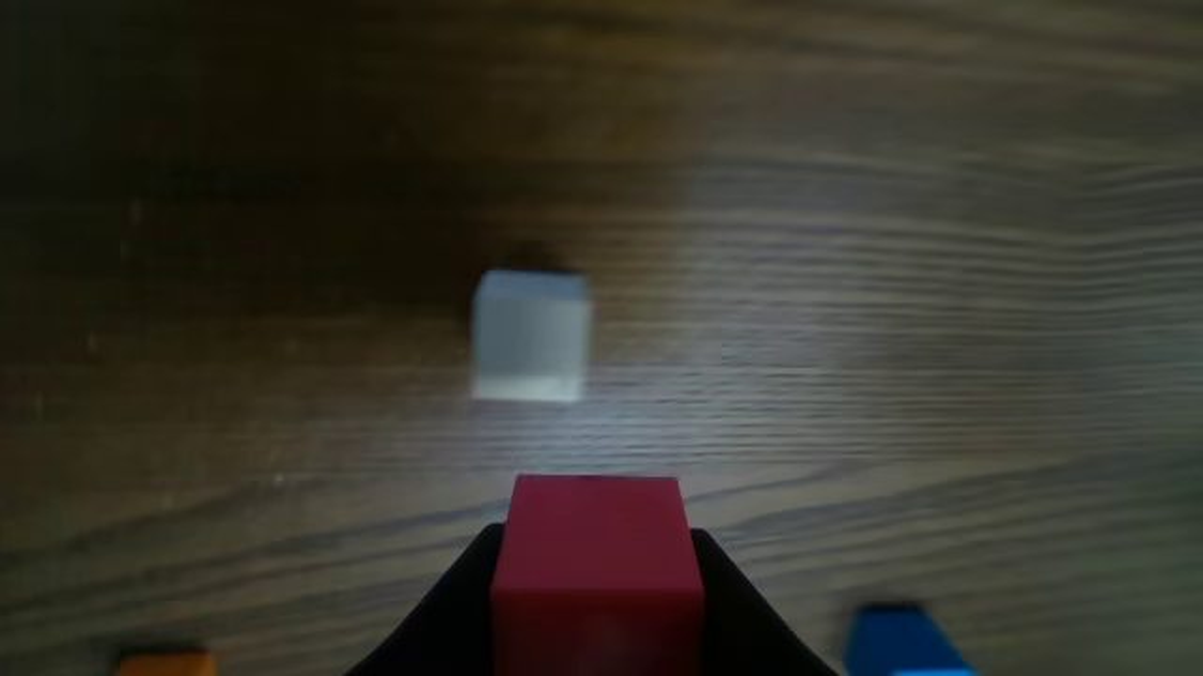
The range from the camera to the red cube at (x=594, y=594) is three inches.
From the lens, the white cube at (x=532, y=312) is about six inches away.
The white cube at (x=532, y=312) has a width of one inch.
The estimated distance from the red cube at (x=594, y=594) to the white cube at (x=532, y=312) is three inches.
